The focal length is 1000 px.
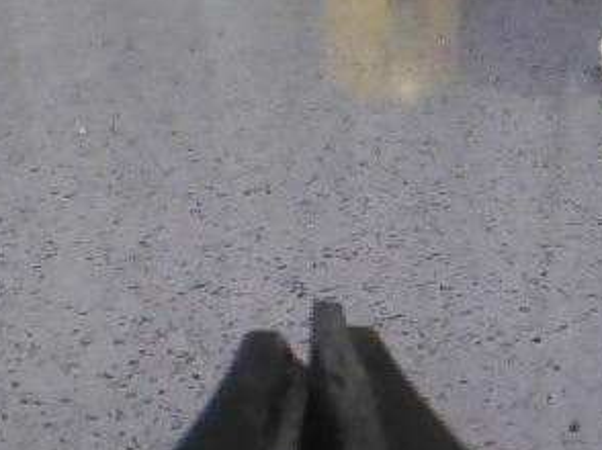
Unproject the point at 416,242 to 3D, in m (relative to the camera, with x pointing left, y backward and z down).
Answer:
(-0.035, -0.300, 0.005)

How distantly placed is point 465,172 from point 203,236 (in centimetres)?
9.4

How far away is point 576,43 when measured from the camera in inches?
17.96

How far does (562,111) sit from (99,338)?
0.690 feet

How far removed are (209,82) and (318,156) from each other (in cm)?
9.0

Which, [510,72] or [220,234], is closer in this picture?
[220,234]

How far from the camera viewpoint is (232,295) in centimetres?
27.8

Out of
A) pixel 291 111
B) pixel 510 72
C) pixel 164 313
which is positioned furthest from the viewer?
pixel 510 72

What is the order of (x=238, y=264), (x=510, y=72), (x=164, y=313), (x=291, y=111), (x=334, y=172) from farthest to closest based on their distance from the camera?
(x=510, y=72)
(x=291, y=111)
(x=334, y=172)
(x=238, y=264)
(x=164, y=313)

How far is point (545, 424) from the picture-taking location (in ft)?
0.75

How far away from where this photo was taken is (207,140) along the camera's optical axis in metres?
0.37

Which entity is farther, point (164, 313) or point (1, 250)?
point (1, 250)

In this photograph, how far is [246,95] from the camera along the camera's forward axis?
16.19 inches

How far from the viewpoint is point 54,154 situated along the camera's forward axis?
0.36 metres

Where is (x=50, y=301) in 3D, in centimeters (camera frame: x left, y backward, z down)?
(6.9, -27.9, 2.1)

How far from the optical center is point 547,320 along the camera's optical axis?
0.26 m

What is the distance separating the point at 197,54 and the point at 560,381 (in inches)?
10.54

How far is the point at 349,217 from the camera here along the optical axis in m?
0.32

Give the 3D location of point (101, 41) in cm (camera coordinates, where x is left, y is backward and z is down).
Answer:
(9.6, -47.9, -8.8)

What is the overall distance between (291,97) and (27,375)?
19.2 cm

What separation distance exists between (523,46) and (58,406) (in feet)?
0.97

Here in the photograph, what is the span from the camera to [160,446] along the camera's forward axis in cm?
22.6
